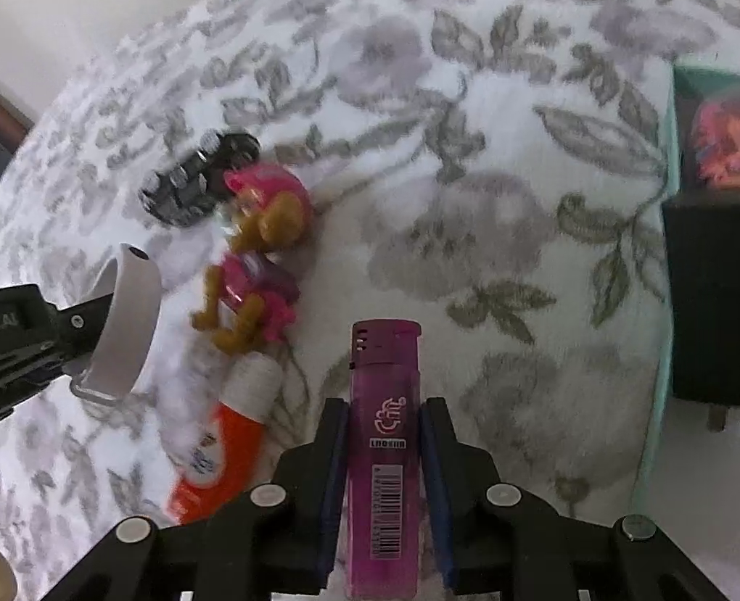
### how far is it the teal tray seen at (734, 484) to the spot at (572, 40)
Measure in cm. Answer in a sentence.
The 3D distance between the teal tray seen at (734, 484) and the spot at (572, 40) comes to 20.9 centimetres.

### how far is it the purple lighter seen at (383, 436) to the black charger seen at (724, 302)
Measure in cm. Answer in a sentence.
The 3D distance between the purple lighter seen at (383, 436) and the black charger seen at (724, 302) comes to 8.9 centimetres.

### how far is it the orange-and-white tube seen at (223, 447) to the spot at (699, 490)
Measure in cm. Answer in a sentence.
The 3D distance between the orange-and-white tube seen at (223, 447) and the spot at (699, 490) comes to 16.0 centimetres.

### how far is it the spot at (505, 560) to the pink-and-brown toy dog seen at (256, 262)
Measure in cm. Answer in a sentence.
The 3D distance between the spot at (505, 560) and the pink-and-brown toy dog seen at (256, 262) comes to 13.7 centimetres.

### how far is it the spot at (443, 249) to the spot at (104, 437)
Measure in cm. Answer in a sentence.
The 3D distance between the spot at (443, 249) and the spot at (104, 437) comes to 19.9 centimetres.

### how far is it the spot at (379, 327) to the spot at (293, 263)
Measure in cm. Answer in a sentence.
The 3D distance between the spot at (379, 327) and the spot at (293, 263) comes to 8.3 centimetres.

